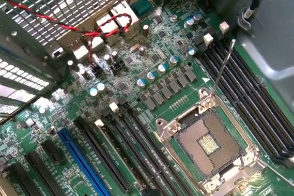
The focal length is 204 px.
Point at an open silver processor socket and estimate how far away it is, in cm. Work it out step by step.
Pixel: (209, 146)
Edge pixels: (179, 166), (238, 122)
Span in the image = sqrt((238 - 179)^2 + (166 - 122)^2) = 74 px
True span: about 7.8 cm
Depth = focal length * true span / span in the image = 204 * 7.8 / 74 = 21.5 cm
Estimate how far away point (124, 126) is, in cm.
21.3
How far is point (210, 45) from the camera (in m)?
0.201
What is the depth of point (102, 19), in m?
0.190
